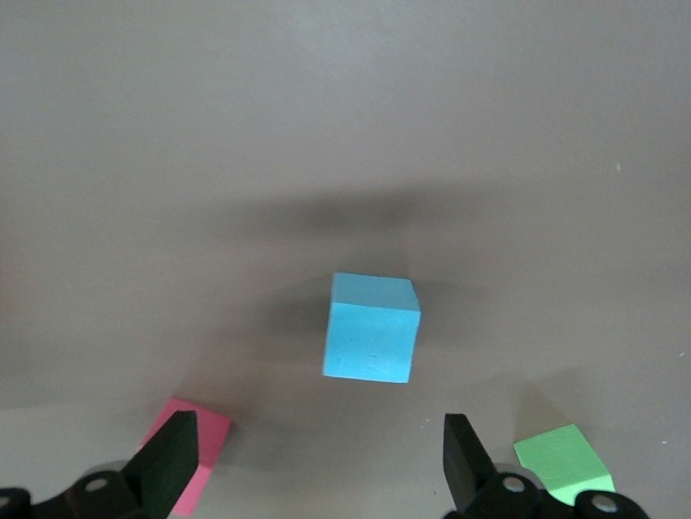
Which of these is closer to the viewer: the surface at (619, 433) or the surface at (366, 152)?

The surface at (366, 152) is closer to the camera.

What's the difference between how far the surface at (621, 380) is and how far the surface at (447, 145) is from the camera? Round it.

7 cm, approximately.

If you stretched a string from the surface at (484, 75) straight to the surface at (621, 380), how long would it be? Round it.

Best guess: 29 cm.

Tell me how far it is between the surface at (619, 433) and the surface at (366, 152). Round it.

Around 36 cm, point to point.

